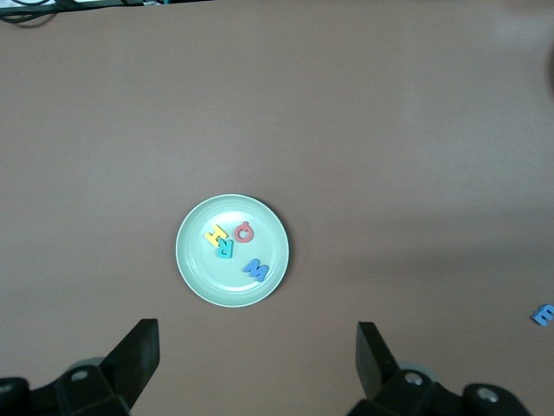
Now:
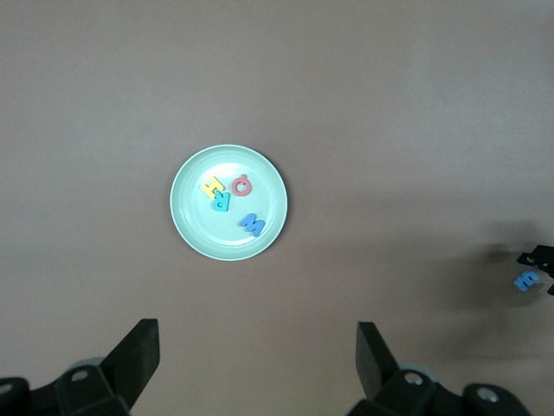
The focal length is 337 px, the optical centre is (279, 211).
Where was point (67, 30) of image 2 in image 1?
[80, 100]
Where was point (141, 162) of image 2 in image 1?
[148, 215]
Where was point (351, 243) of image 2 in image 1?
[356, 284]
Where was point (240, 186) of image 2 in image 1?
[242, 233]
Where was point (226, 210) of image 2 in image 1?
[230, 257]
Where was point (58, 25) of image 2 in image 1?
[73, 96]
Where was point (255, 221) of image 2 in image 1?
[259, 266]
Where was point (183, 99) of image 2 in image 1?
[186, 153]
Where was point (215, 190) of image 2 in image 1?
[219, 238]
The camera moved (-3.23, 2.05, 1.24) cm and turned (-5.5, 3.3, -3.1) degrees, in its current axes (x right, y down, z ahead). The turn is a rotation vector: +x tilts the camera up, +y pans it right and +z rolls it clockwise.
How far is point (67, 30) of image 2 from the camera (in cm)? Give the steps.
Match in image 1: (80, 100)
Lens distortion: small
Without the rotation = (80, 100) rotated by (5.5, -3.3, 3.1) degrees = (52, 46)
Shift in y = 46 − 30 = 16 px
Pixels from centre = 46 − 211 = -165 px
Depth = (focal length × move down − pixels from centre × move ahead) ÷ shift = (337 × 2.05 − (-165) × 1.24) ÷ 16 = (690.85 − (-204.6)) ÷ 16 = 895.45 ÷ 16 = 56.0 cm
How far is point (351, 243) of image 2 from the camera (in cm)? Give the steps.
Match in image 1: (356, 284)
Lens distortion: small
Without the rotation = (356, 284) rotated by (5.5, -3.3, 3.1) degrees = (332, 254)
Shift in x = 332 − 351 = -19 px
Pixels from centre = 332 − 279 = 53 px
Depth = (focal length × move right − pixels from centre × move ahead) ÷ shift = (337 × (-3.23) − 53 × 1.24) ÷ (-19) = (-1088.51 − 65.72) ÷ (-19) = -1154.23 ÷ (-19) = 60.7 cm
